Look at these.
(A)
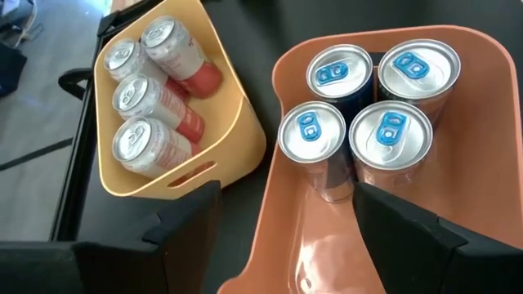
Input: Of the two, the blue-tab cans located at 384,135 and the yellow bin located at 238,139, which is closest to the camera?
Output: The blue-tab cans
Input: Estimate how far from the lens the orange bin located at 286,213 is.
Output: Approximately 28.7 cm
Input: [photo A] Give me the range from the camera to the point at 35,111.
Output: Approximately 240.3 cm
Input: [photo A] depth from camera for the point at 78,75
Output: Approximately 57.6 cm
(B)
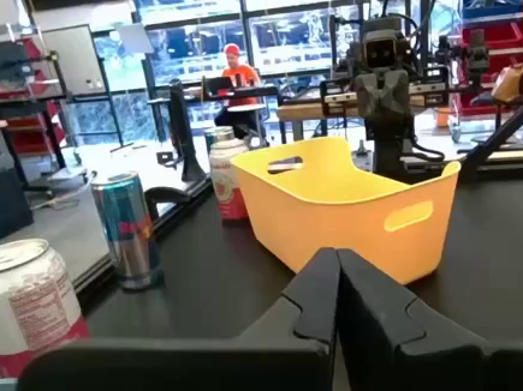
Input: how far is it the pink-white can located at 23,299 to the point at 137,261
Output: Approximately 18.2 cm
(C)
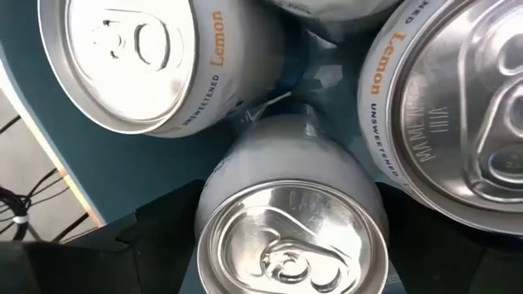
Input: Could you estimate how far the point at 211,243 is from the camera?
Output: Approximately 7.7 cm
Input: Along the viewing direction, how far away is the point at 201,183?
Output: Approximately 10.1 cm
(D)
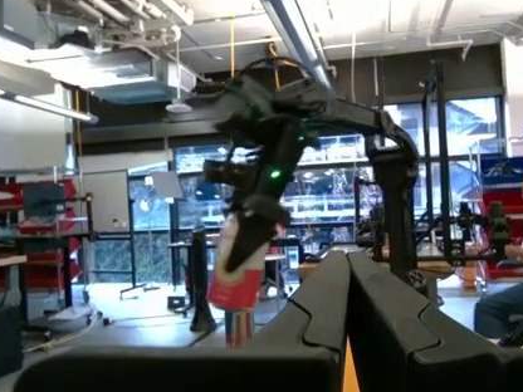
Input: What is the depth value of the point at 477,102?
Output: Approximately 465.8 cm
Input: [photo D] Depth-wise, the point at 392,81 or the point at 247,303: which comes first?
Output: The point at 247,303
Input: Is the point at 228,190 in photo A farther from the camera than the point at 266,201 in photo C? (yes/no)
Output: Yes
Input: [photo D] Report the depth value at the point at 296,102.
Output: Approximately 55.2 cm
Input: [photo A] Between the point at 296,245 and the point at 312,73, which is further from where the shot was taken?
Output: The point at 296,245
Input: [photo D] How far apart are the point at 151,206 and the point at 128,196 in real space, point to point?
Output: Approximately 37.0 cm
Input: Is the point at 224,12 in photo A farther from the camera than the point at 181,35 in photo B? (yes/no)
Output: No
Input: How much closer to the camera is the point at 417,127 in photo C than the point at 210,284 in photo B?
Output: 37.9 cm
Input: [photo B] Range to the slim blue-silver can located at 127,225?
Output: Approximately 46.3 cm
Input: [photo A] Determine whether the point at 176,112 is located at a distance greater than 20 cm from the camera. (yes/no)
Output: Yes
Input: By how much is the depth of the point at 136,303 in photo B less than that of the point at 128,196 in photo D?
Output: 497.2 cm
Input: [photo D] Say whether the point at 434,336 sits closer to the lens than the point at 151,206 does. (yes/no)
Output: Yes
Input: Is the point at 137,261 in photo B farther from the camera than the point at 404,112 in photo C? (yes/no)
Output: Yes
